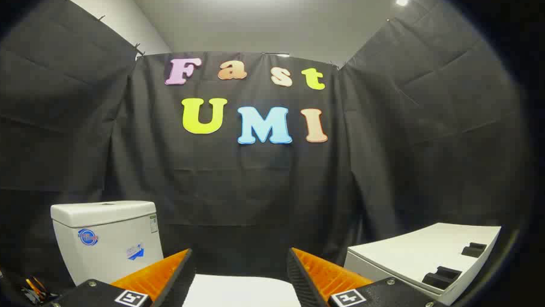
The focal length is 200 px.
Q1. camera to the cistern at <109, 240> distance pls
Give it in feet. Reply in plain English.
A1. Its depth is about 1.0 ft.

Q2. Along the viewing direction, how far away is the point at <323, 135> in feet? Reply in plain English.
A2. Approximately 4.5 ft.

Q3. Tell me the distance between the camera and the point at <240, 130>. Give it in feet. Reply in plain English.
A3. That's 4.1 ft.

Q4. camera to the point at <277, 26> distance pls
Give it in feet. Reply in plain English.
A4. Roughly 6.9 ft.

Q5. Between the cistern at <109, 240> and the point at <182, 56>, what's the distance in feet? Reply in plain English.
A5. Looks like 5.2 ft.

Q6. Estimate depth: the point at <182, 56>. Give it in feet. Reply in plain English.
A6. 4.3 ft, roughly.

